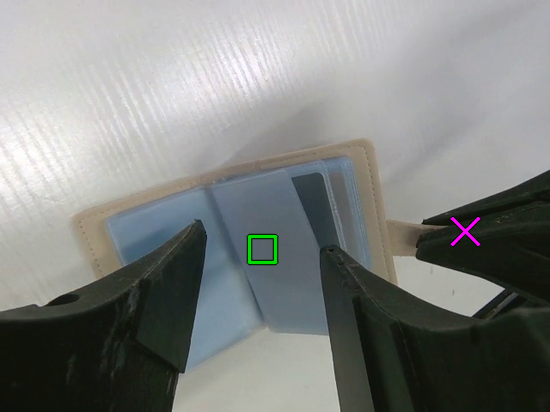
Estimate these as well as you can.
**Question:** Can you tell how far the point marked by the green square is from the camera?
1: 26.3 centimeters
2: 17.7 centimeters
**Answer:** 2: 17.7 centimeters

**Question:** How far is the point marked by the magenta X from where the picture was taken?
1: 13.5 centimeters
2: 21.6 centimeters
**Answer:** 1: 13.5 centimeters

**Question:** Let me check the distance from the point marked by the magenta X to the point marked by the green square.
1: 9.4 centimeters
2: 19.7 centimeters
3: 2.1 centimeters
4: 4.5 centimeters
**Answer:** 1: 9.4 centimeters

